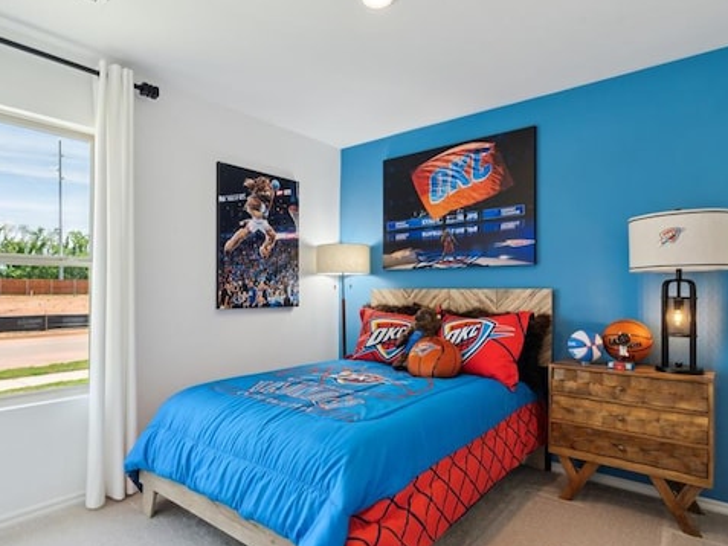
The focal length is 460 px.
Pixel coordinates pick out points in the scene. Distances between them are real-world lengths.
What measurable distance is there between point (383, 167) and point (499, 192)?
113 cm

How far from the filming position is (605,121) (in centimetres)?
308

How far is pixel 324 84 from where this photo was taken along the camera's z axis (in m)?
3.07

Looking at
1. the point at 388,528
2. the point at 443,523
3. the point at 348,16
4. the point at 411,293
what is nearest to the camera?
the point at 388,528

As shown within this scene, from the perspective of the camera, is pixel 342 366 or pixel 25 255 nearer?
pixel 25 255

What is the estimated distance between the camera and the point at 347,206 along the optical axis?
14.4ft

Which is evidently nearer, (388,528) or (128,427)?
(388,528)

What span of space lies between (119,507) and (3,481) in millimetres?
587

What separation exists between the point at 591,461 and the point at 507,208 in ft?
5.78

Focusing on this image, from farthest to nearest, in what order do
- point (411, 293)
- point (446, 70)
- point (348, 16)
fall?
point (411, 293), point (446, 70), point (348, 16)

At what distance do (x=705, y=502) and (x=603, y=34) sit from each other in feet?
8.71

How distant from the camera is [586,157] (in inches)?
124

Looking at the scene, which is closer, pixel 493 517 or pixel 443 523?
pixel 443 523

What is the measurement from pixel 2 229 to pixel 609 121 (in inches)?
144

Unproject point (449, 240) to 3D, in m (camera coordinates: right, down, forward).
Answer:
(0.67, -0.26, 3.69)

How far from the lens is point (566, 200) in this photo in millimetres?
3211

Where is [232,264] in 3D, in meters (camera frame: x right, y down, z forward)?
(-1.00, -0.06, 3.41)

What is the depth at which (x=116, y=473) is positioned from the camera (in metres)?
2.50

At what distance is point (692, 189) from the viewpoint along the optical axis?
2.78m

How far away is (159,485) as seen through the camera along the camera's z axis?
2227mm

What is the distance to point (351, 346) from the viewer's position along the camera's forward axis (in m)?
4.31

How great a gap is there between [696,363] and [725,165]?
1.13 metres

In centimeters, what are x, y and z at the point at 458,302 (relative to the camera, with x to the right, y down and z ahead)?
(73, 24, 359)
